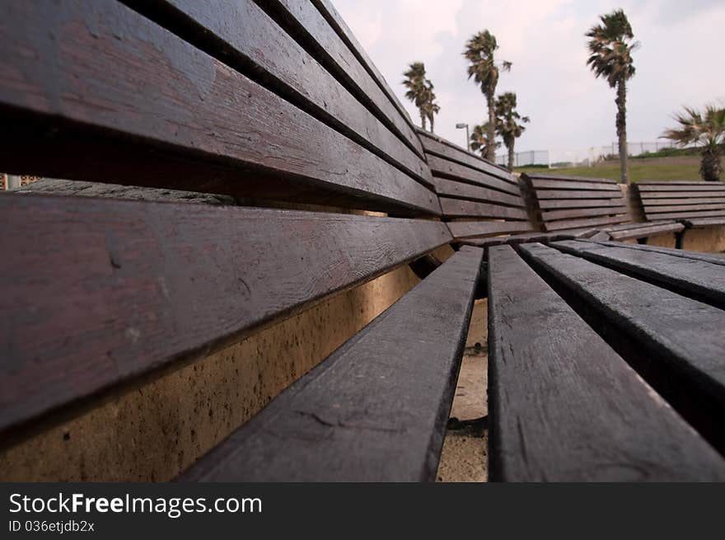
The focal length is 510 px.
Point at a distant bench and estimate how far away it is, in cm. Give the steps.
Location: (589, 208)
Edges: (521, 178), (681, 229)
Apparent size = √((681 − 521)² + (229 − 178)²) = 168 px
Actual size ≈ 152.1 cm
Distance from the camera = focal length × actual size / apparent size = 510 × 152.1 / 168 = 461.7 cm
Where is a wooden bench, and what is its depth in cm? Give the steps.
Location: (479, 198)
Edges: (418, 133), (545, 241)
Apparent size = √((545 − 418)² + (241 − 133)²) = 167 px
Actual size ≈ 100.0 cm
Distance from the camera = focal length × actual size / apparent size = 510 × 100.0 / 167 = 305.4 cm
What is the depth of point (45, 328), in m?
0.740
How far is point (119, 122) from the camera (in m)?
0.817
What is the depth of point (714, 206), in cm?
601.0
